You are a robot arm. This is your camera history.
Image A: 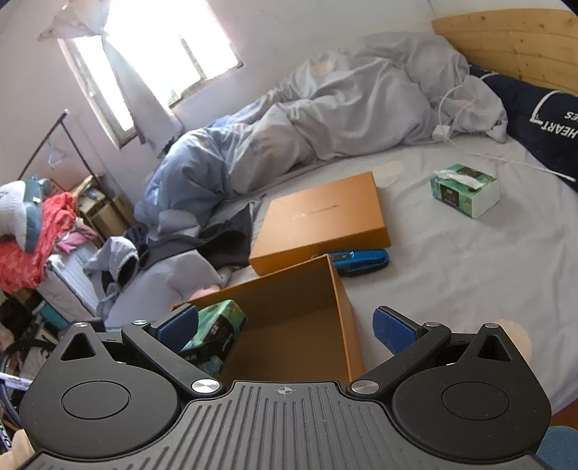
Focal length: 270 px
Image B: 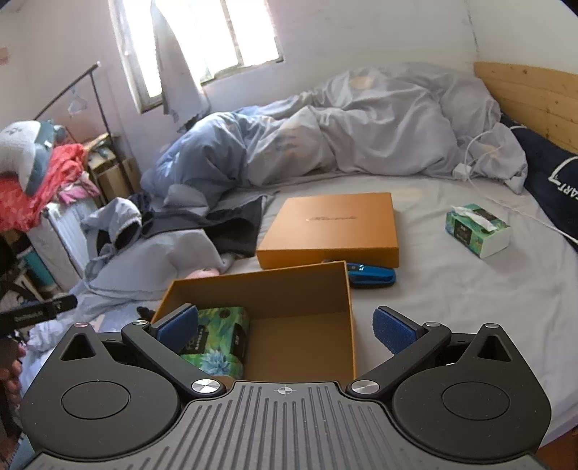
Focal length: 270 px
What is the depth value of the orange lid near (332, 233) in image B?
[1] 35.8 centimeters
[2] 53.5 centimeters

[2]

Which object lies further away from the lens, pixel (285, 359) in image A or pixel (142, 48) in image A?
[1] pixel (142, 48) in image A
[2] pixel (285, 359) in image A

[1]

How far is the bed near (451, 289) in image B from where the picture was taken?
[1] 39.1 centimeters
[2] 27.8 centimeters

[1]

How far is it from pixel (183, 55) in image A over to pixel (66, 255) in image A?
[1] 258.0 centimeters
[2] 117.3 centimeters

[2]

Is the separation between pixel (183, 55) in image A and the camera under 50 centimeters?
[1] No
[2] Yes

[1]

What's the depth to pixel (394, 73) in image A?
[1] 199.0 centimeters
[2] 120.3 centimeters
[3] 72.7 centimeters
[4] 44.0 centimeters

[3]

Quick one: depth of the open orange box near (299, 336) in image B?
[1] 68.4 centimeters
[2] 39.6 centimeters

[2]

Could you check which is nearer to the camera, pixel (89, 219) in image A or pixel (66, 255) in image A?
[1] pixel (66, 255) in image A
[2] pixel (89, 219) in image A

[1]

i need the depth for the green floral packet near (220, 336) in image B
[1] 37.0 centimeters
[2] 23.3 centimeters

[1]

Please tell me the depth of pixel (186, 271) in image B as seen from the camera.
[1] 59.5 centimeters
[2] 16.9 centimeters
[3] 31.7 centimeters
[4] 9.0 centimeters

[1]

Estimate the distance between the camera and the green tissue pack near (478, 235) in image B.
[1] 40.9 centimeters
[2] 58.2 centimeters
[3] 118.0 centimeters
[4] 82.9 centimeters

[1]

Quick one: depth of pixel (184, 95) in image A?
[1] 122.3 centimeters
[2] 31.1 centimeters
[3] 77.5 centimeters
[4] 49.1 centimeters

[1]

